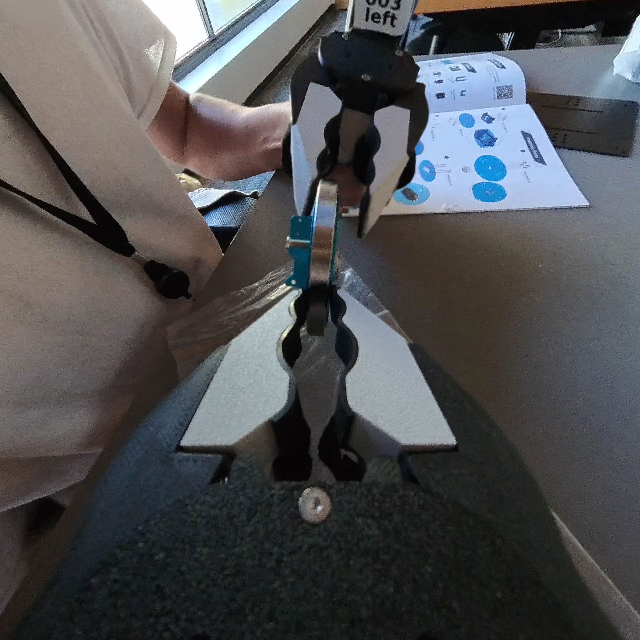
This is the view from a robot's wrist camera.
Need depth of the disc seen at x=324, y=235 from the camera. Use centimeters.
12.3 centimeters, roughly.
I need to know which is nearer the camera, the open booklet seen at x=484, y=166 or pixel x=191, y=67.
That would be the open booklet seen at x=484, y=166.
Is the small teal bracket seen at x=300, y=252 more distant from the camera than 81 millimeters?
yes
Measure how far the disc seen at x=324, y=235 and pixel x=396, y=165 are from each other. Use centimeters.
Close to 8.8 centimeters.
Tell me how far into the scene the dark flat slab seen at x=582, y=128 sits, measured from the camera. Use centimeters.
I'd say 32.8 centimeters.
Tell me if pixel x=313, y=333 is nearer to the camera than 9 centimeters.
no
